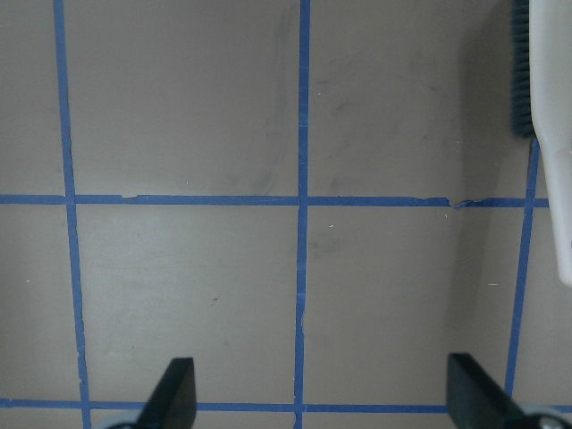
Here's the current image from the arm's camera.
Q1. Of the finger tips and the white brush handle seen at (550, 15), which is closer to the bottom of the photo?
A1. The finger tips

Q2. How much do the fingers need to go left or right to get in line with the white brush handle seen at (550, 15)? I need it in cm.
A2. right: 21.5

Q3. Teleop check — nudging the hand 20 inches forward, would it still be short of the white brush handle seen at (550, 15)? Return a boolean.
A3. False

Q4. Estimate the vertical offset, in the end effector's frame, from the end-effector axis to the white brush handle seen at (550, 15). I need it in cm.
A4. up: 21.2

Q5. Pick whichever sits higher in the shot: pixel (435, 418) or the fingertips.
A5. The fingertips

